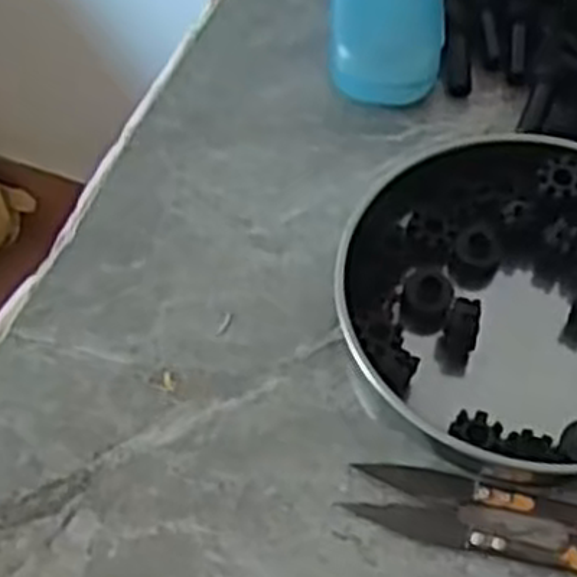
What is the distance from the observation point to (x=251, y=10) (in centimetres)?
50.0

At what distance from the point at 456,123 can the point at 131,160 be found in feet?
0.459

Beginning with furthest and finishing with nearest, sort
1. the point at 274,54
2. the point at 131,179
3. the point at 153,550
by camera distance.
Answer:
1. the point at 274,54
2. the point at 131,179
3. the point at 153,550

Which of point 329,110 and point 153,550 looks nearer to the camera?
point 153,550

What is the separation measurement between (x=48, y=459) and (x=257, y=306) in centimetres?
9.5

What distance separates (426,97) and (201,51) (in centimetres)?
10.5

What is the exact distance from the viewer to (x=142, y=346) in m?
0.392

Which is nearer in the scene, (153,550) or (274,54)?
(153,550)

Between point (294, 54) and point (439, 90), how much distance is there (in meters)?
0.067

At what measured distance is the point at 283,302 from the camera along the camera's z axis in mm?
403

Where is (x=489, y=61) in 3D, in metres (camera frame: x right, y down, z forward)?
(0.090, -0.101, 0.475)

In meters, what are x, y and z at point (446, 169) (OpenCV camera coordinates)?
(0.063, -0.047, 0.422)

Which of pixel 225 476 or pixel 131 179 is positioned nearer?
pixel 225 476

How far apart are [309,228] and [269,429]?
0.302 ft

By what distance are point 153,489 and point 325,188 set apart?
147 millimetres

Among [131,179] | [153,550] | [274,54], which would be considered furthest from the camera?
[274,54]

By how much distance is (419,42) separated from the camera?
0.455 metres

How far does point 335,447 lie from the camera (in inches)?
14.51

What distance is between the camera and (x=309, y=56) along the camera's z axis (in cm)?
48.0

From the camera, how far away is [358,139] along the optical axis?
1.486 feet

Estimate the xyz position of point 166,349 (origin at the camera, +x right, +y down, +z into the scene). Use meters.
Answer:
(-0.045, 0.023, 0.391)

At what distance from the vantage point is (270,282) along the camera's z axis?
1.337 ft

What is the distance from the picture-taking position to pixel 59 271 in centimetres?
41.1
